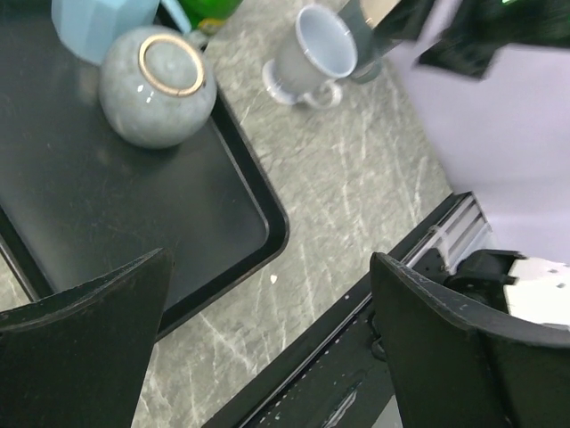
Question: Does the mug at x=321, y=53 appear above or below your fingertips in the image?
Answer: Above.

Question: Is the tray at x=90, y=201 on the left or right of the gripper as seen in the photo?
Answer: Left!

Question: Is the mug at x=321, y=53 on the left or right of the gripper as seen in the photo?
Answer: Right!

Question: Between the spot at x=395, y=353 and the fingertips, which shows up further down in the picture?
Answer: The spot at x=395, y=353.

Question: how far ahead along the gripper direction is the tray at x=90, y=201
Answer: Approx. 122 mm.

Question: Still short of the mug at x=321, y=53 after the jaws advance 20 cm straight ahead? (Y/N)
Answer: Y

